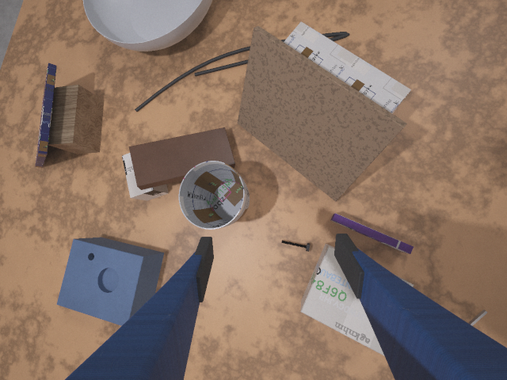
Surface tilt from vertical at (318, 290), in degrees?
90
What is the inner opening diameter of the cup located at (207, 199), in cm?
7
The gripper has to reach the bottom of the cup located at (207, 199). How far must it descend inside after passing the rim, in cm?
7
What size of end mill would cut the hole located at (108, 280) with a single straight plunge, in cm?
3
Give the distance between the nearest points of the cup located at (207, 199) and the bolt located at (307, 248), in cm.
5
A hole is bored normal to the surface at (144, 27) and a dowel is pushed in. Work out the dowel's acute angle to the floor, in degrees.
90
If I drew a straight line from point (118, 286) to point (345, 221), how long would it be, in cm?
27
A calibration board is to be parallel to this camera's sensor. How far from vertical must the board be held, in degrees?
76
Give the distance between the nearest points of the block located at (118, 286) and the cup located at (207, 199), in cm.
8
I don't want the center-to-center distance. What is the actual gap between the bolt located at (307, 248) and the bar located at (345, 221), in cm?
4
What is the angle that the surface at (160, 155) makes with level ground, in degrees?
20
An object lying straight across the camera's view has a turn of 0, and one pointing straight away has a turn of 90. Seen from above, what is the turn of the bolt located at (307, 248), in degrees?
11
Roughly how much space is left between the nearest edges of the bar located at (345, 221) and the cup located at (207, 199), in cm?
9
